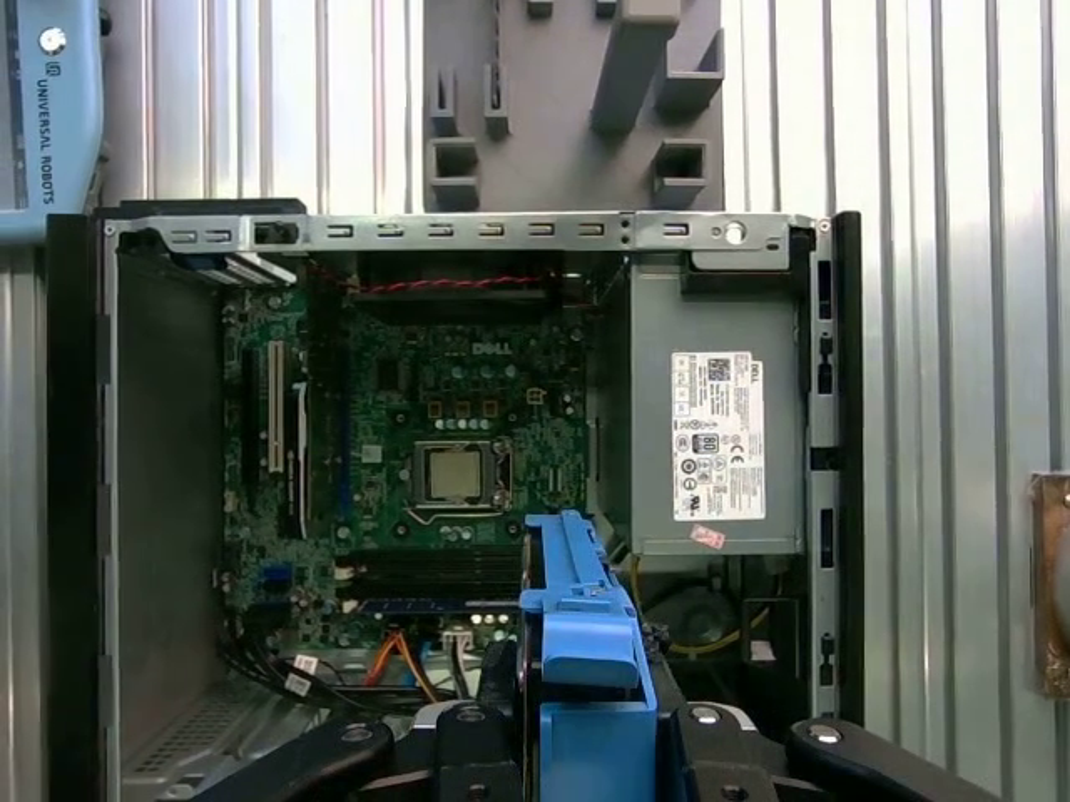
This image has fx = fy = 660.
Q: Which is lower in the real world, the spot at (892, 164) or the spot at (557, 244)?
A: spot at (892, 164)
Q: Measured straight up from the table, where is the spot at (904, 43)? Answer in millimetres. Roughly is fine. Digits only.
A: 0
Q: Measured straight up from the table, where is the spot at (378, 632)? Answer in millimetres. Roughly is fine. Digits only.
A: 20
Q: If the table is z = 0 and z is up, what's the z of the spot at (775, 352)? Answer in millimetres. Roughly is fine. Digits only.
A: 156
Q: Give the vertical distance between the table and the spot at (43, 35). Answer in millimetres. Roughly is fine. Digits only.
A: 41
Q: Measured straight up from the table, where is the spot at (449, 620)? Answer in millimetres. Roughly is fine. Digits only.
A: 27
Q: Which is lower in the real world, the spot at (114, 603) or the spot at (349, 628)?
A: spot at (349, 628)
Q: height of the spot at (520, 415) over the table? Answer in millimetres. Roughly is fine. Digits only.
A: 15
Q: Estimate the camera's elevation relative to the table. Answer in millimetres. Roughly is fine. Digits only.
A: 459
